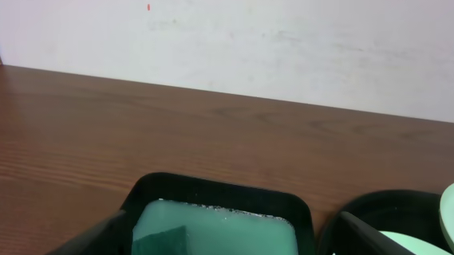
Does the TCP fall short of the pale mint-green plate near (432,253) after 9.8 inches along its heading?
no
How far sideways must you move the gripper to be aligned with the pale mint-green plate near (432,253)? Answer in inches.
Looks like 8.2 inches to the right.
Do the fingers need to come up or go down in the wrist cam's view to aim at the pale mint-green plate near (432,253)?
Down, as the camera sees it.
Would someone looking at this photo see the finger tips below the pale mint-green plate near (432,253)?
No.
